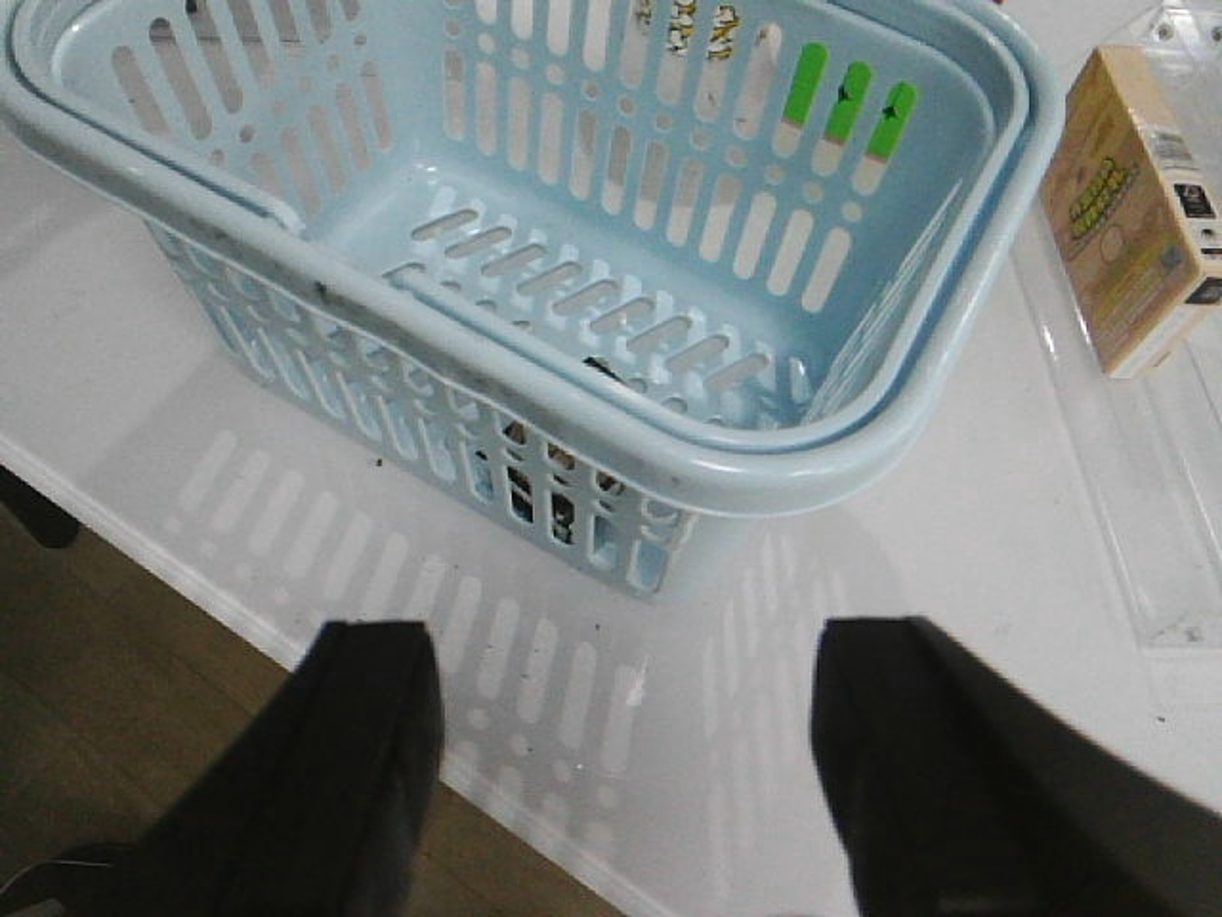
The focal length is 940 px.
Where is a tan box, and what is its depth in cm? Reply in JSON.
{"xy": [1138, 211], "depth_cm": 45.7}
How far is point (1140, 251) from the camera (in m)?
0.455
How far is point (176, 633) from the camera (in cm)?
113.8
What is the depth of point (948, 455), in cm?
46.1
